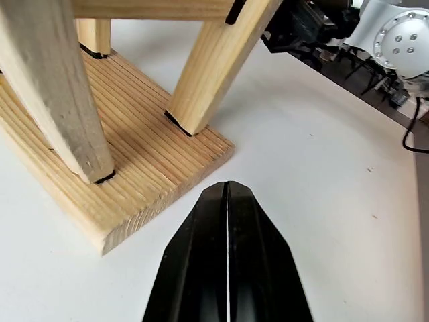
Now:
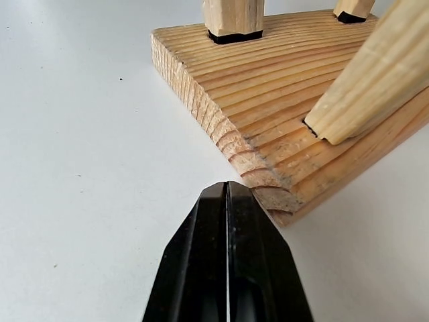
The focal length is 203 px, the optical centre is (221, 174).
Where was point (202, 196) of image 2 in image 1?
on the gripper
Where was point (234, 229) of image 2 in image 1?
on the gripper
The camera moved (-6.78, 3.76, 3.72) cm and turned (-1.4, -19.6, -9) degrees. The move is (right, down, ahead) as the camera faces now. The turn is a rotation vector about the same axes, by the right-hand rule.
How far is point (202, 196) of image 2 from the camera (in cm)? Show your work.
In image 1: it moves with the camera, so can't triangulate
Depth by eye ≈ 7.8 cm
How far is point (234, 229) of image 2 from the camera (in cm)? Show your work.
In image 1: it moves with the camera, so can't triangulate
Depth by eye ≈ 6.4 cm
